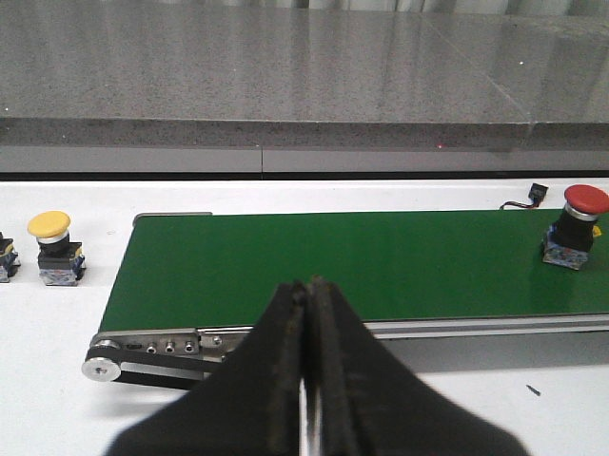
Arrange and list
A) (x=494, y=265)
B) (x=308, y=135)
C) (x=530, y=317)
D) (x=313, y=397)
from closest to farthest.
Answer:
(x=313, y=397) → (x=530, y=317) → (x=494, y=265) → (x=308, y=135)

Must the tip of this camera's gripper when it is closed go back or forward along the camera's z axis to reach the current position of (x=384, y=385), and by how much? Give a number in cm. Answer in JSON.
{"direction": "back", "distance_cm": 4.8}

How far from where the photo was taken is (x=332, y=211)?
2.054ft

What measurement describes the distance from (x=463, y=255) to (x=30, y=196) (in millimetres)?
541

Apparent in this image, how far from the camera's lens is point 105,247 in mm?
548

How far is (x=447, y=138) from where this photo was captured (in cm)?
65.9

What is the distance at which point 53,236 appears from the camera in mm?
454

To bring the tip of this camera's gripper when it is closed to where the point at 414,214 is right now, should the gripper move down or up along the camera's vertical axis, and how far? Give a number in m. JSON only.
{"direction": "up", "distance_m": 0.027}

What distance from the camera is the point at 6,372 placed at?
40.8 cm

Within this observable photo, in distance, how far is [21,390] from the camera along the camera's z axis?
1.294ft

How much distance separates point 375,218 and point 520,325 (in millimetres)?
172

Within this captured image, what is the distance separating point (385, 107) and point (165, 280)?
0.410m

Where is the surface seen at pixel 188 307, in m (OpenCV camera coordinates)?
(-0.096, 0.081, 0.387)

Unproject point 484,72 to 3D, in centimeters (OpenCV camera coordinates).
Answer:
(31.0, -23.5, 81.5)

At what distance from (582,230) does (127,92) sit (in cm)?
58.8

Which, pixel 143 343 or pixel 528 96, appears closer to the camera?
pixel 143 343

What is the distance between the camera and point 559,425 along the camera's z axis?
395 millimetres

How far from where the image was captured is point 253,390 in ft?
0.217

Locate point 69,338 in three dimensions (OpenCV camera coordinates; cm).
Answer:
(-21.9, 12.1, 44.1)

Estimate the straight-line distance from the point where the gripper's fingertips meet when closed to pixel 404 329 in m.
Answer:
0.294

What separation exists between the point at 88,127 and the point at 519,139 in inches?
22.95

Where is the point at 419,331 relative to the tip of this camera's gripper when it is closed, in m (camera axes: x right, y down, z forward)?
(0.095, 0.070, 0.277)

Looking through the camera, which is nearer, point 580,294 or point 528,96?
point 580,294

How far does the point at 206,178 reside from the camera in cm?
67.5

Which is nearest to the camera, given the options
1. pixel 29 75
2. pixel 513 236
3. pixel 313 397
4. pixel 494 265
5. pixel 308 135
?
pixel 313 397

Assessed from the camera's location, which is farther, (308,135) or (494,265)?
(308,135)

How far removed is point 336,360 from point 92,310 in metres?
0.456
